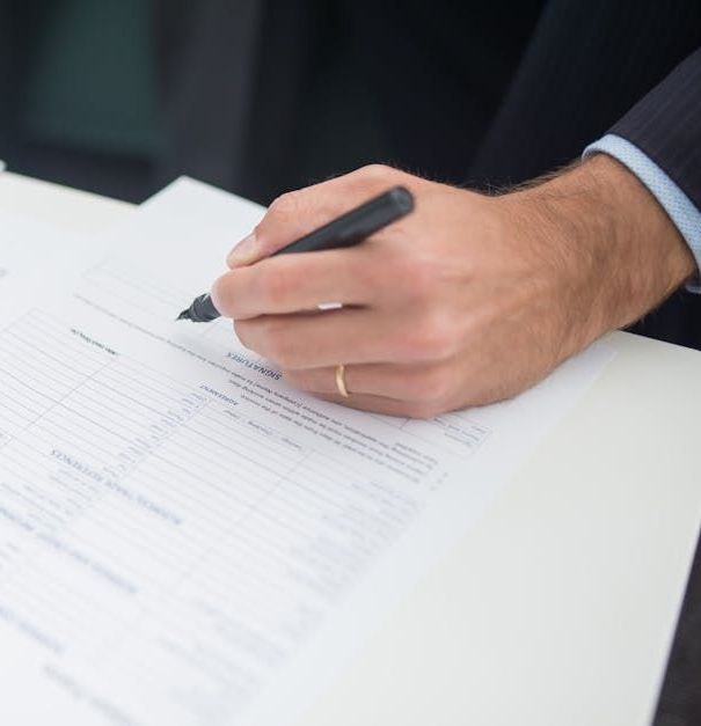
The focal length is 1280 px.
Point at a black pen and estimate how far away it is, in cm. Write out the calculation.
Position in the image: (328, 237)
Edge pixels: (177, 319), (409, 193)
Apparent size = √((409 − 177)² + (319 − 193)²) = 264 px
True size ≈ 10.8 cm
Distance from the camera = focal length × true size / apparent size = 1280 × 10.8 / 264 = 52.4 cm
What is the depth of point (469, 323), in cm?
56.2
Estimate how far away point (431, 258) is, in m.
0.550
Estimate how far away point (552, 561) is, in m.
0.526
